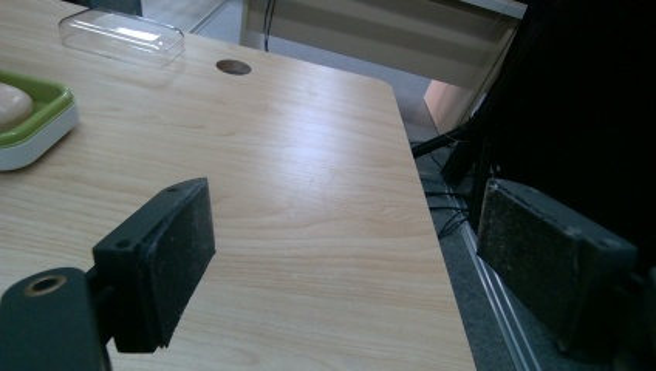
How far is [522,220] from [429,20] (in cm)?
126.1

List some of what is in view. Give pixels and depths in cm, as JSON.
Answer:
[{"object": "lid", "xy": [121, 34], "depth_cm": 42.1}]

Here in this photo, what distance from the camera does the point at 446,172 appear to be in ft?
4.36

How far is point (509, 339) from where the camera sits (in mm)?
977

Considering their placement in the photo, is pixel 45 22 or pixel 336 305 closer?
pixel 336 305

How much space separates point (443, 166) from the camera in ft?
4.48

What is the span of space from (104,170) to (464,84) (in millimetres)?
1327

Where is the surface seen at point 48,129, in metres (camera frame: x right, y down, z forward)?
(-0.216, -0.044, 0.259)

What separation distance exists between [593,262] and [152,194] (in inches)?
10.98

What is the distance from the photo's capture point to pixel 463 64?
126.2 centimetres

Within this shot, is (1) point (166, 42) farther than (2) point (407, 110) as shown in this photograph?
No

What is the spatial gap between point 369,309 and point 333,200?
4.29 inches

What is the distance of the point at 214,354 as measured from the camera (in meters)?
0.19

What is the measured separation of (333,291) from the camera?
0.784 ft

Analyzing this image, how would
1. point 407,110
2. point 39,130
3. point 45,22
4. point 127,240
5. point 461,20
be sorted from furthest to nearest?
point 407,110 > point 461,20 > point 45,22 > point 39,130 > point 127,240

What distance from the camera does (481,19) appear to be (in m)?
1.14

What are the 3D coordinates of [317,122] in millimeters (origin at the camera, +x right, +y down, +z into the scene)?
(-11, -75, 407)

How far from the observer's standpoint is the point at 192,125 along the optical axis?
0.35 meters
